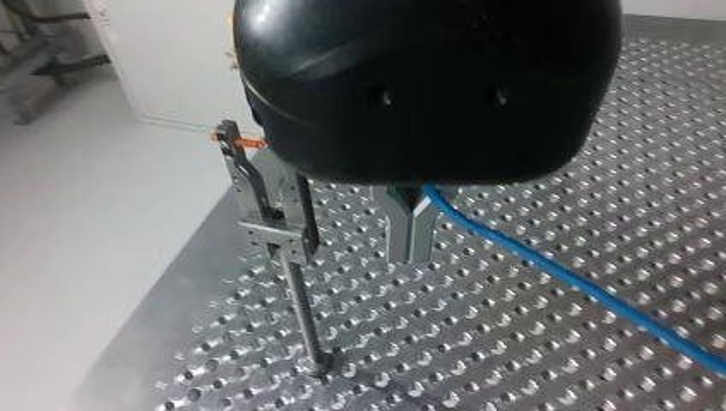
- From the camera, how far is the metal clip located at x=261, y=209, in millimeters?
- 223 mm.
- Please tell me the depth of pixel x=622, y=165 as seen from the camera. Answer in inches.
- 16.7 in.
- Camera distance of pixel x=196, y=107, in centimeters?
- 163.9 cm.
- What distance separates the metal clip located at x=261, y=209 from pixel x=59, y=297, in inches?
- 50.6 in.
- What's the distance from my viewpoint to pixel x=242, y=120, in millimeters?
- 1620 mm.
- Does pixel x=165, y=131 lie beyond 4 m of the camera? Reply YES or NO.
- NO.
